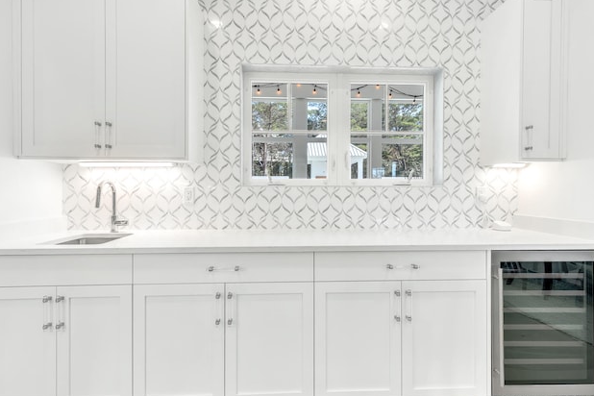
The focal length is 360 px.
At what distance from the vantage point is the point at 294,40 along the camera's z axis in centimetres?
246

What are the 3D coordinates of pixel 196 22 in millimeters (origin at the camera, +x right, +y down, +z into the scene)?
(-611, -1068, 2219)

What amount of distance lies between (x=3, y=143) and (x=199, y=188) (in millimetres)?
1065

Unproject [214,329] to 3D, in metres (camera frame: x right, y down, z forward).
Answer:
(-0.41, 0.66, 1.82)

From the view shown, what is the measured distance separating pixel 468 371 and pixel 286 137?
179 cm

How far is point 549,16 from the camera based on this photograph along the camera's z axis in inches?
84.0

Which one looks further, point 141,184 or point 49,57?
point 141,184

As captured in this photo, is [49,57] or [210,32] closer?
[49,57]

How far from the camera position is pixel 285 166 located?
2.60m

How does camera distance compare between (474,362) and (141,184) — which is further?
(141,184)

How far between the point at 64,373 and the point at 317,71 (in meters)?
2.30

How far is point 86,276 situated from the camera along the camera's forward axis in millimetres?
1777

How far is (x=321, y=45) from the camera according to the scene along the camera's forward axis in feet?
8.11

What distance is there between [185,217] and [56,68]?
111 cm

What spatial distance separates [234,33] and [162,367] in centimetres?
206

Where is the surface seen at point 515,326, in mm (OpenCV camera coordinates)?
(1155, 678, 1920)

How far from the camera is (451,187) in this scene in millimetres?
2539

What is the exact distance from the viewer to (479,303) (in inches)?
74.5

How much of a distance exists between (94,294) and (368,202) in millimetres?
1715

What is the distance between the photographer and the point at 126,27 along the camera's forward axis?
2006 millimetres

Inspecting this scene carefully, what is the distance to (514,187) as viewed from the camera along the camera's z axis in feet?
8.41
